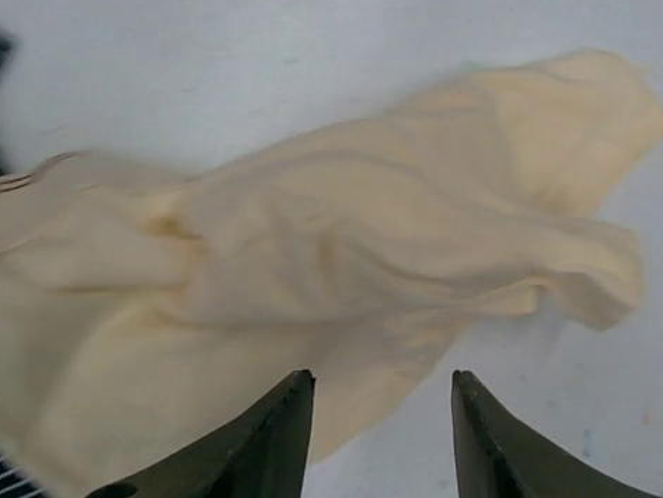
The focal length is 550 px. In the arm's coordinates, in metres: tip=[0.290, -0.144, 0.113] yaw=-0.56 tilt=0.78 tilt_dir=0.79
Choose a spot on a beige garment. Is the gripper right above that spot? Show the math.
Beige garment: at (139, 299)
Where the gripper would land: (346, 324)
Error right in the picture ≈ -0.085 m
Error up in the picture ≈ 0.014 m
Picture right, in the arm's axes = (cos(yaw), sin(yaw)) = (cos(-0.56), sin(-0.56)) = (0.847, -0.531)
Picture up, in the arm's axes = (-sin(yaw), cos(yaw)) = (0.531, 0.847)
Move = error right · picture right + error up · picture up = -0.085 · (0.847, -0.531) + 0.014 · (0.531, 0.847) = (-0.065, 0.057) m
Target = tip + move = (0.290, -0.144) + (-0.065, 0.057) = (0.225, -0.087) m
Distance to move = √((-0.065)² + 0.057²) = 0.086 m
Lined up (within 0.02 m)? 0.086 ≥ 0.02, so no
